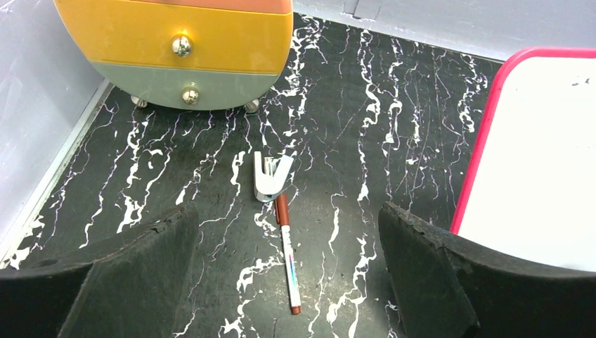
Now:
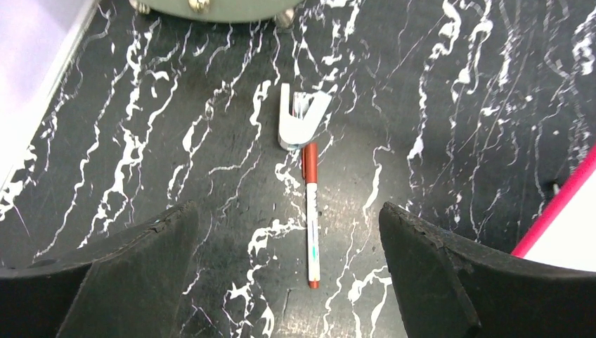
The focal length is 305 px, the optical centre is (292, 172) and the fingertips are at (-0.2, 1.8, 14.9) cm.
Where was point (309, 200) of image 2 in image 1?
[284, 239]
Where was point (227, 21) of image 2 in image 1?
[208, 110]
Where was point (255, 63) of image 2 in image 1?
[231, 139]
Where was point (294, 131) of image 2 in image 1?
[267, 185]
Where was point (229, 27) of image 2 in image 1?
[209, 114]
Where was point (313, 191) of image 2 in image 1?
[287, 231]
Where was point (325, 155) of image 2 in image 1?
[293, 204]
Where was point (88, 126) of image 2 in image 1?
[93, 195]
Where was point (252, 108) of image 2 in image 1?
[232, 172]
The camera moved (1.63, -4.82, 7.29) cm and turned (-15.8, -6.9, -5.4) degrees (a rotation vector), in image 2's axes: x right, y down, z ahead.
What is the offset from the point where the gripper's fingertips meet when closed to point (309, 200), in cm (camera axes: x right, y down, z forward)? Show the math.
In image 1: (284, 239)
Lens distortion: small
With the camera's turn undone = (284, 239) rotated by (15.8, 6.9, 5.4) degrees = (319, 155)
Parallax in y = 155 - 200 = -45 px
Pixels from centre = 155 - 172 = -17 px
Depth = (focal length * move down - pixels from centre * move ahead) / parallax = (305 * (-4.82) - (-17) * 7.29) / (-45) = (-1470.1 - (-123.93)) / (-45) = -1346.17 / (-45) = 29.9 cm
Right of the camera = (x - centre x) * depth / focal length = (309 - 292) * 29.9 / 305 = 1.7 cm
Down from the camera = (y - centre y) * depth / focal length = (200 - 172) * 29.9 / 305 = 2.7 cm
Offset = (right, down, depth) - fingertips = (1.7, 2.7, 29.9) - (-0.2, 1.8, 14.9) = (1.9, 0.9, 15.0) cm
Between the fingers? no
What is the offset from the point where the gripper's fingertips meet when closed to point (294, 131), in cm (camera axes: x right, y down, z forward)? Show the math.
In image 1: (267, 185)
Lens distortion: small
With the camera's turn undone = (267, 185) rotated by (15.8, 6.9, 5.4) degrees = (307, 99)
Parallax in y = 99 - 131 = -32 px
Pixels from centre = 99 - 172 = -73 px
Depth = (focal length * move down - pixels from centre * move ahead) / parallax = (305 * (-4.82) - (-73) * 7.29) / (-32) = (-1470.1 - (-532.17)) / (-32) = -937.93 / (-32) = 29.3 cm
Right of the camera = (x - centre x) * depth / focal length = (294 - 292) * 29.3 / 305 = 0.2 cm
Down from the camera = (y - centre y) * depth / focal length = (131 - 172) * 29.3 / 305 = -3.9 cm
Offset = (right, down, depth) - fingertips = (0.2, -3.9, 29.3) - (-0.2, 1.8, 14.9) = (0.4, -5.7, 14.4) cm
Between the fingers? no
